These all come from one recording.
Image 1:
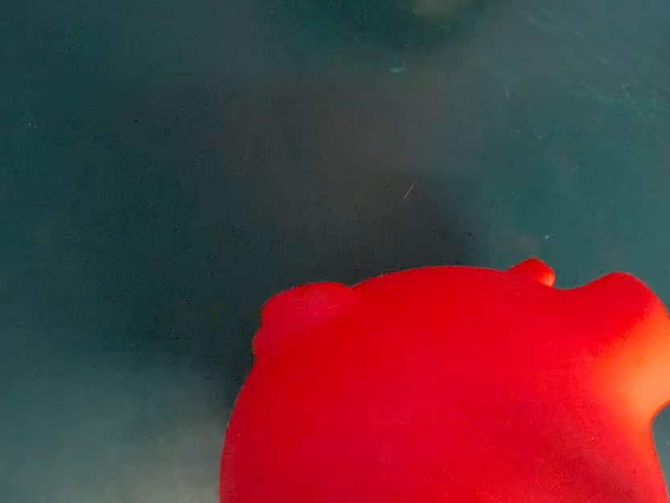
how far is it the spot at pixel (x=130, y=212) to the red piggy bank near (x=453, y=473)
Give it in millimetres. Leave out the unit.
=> 119
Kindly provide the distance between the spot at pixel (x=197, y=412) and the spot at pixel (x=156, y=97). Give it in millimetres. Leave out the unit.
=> 88
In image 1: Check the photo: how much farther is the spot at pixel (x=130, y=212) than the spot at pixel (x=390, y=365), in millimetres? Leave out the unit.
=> 67
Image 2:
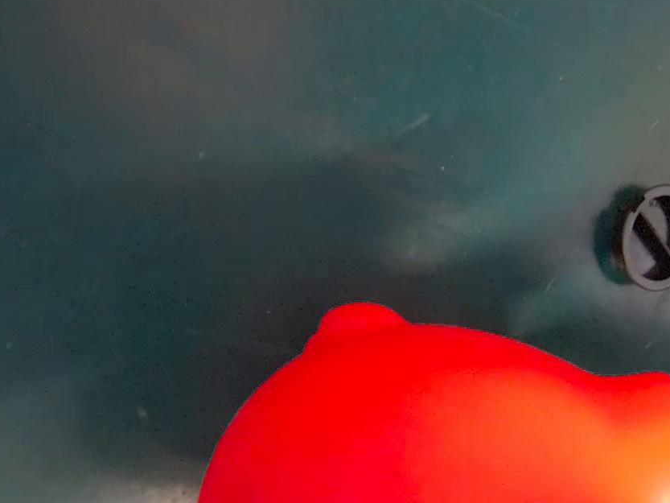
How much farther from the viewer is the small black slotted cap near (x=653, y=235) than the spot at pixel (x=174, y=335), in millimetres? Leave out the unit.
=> 25
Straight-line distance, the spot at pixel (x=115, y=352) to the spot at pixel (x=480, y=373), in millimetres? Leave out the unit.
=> 97
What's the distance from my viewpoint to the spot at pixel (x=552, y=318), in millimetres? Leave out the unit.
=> 176
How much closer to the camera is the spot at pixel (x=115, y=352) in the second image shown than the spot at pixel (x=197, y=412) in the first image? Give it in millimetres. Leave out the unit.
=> 23
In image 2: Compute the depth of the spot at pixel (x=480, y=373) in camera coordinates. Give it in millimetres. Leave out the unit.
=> 93
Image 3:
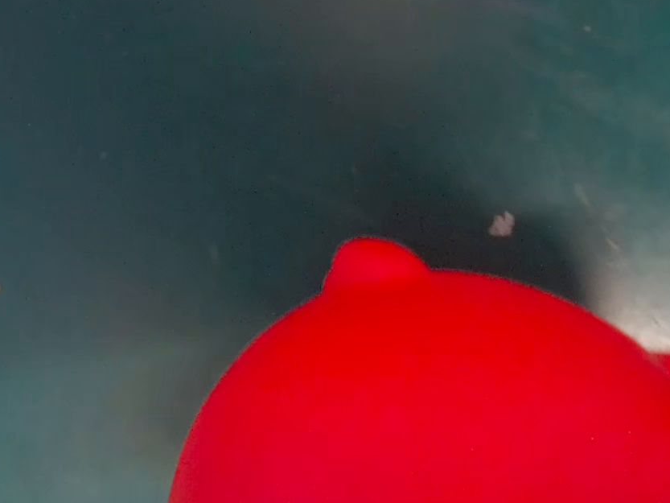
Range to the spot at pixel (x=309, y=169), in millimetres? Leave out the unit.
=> 140
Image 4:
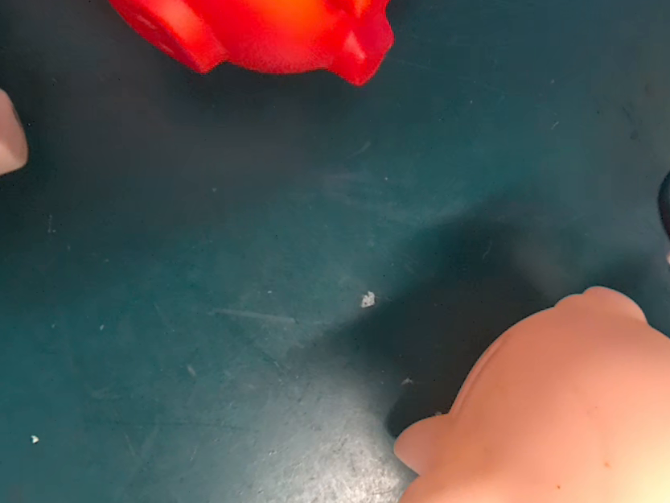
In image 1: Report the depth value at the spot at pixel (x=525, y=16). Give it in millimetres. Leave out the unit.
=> 190
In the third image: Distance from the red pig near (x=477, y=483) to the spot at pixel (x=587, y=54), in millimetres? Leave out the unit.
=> 102
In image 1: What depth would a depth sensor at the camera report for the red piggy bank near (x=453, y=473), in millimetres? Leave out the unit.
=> 88
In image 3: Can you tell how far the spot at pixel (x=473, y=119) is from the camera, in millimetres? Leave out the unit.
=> 132
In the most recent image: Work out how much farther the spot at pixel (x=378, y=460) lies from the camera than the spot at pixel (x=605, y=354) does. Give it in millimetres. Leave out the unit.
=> 82
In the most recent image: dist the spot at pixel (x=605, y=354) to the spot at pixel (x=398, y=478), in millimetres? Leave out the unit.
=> 119
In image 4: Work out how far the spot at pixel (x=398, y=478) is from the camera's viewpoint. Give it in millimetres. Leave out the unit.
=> 236
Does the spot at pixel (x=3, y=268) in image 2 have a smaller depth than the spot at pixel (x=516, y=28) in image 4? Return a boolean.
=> true
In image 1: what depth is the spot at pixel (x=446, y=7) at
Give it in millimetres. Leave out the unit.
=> 184
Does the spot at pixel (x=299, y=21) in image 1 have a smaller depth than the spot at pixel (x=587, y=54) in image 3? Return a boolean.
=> false
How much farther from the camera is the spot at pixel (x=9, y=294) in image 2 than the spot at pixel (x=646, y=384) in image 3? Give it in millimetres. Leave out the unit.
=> 68
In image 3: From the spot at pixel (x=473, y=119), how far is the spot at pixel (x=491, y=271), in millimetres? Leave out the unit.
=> 38
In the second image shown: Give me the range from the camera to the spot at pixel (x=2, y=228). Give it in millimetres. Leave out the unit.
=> 139
